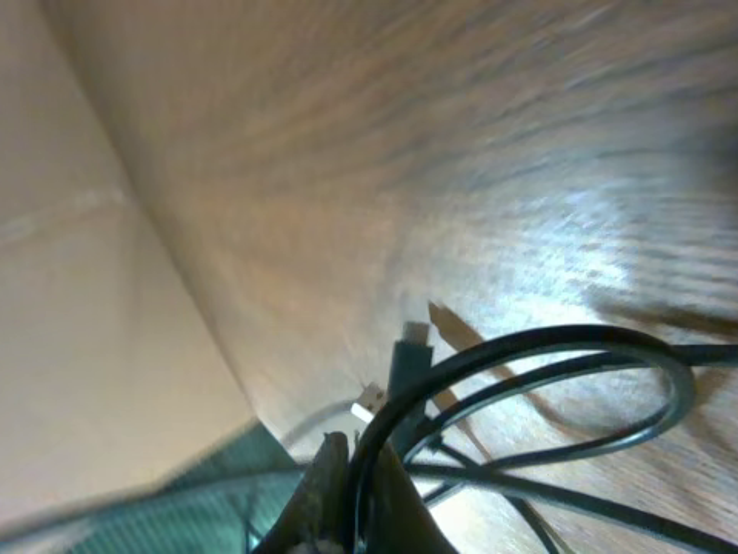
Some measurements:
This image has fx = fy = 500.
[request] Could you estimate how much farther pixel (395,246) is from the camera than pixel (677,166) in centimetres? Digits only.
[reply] 7.8
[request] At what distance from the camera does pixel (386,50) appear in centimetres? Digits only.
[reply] 10.8
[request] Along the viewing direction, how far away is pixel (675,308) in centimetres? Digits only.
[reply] 8.2
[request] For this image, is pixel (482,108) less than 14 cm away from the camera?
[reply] Yes.
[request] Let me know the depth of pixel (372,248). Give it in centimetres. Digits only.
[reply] 16.1
